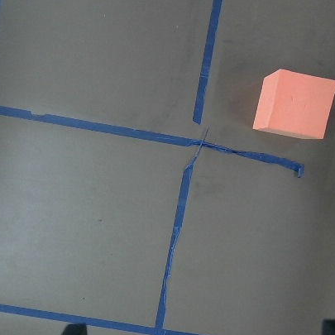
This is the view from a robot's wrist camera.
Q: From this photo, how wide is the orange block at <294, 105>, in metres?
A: 0.080 metres.
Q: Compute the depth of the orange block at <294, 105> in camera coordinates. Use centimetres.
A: 38.7 centimetres.
